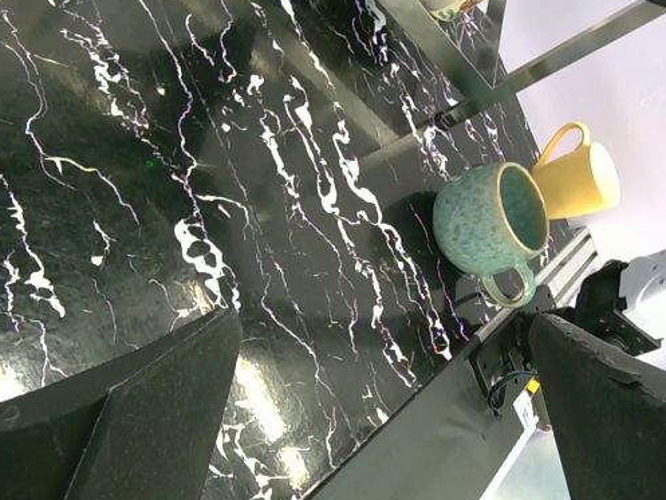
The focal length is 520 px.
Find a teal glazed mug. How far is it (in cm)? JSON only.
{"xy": [492, 228], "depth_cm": 47.2}
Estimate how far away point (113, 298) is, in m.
0.295
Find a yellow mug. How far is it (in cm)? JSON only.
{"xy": [579, 184], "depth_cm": 62.5}
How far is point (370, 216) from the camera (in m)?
0.468
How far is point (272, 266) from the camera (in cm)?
37.9
